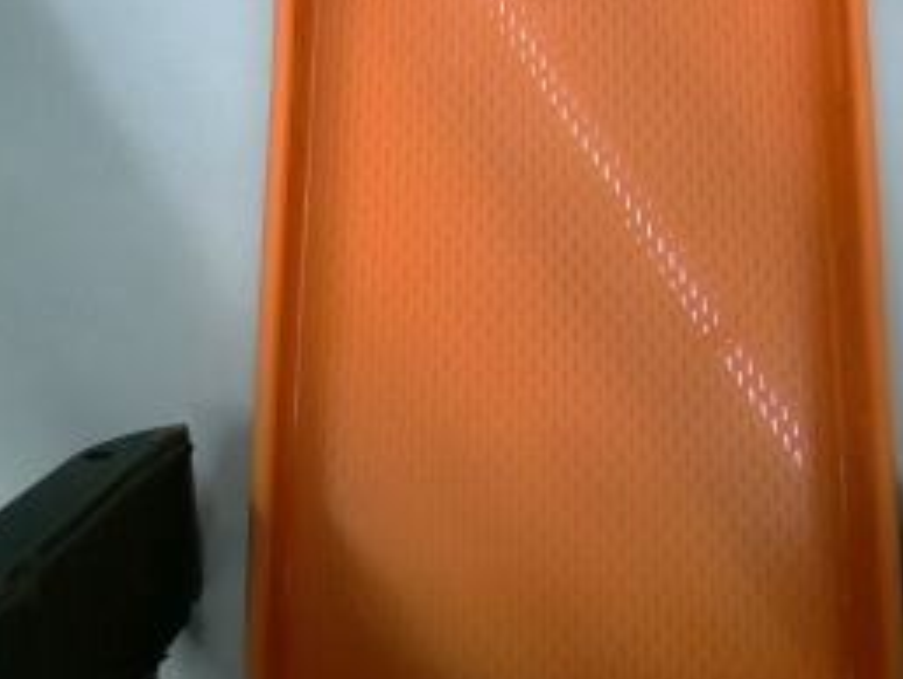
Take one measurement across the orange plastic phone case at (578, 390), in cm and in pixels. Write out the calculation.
Physical size ≈ 7.5 cm
Opposite edges: (257, 390), (887, 390)
Size in the image = 887 - 257 = 630 px
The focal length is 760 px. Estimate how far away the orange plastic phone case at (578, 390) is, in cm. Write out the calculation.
Distance from the camera = focal length · physical size / size in the image = 760 · 7.5 / 630 = 9.0 cm
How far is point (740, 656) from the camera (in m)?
0.090
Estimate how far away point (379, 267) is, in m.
0.098
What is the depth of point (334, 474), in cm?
9.4
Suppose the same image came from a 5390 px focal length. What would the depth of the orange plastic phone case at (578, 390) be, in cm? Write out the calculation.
Distance from the camera = focal length · physical size / size in the image = 5390 · 7.5 / 630 = 64.2 cm
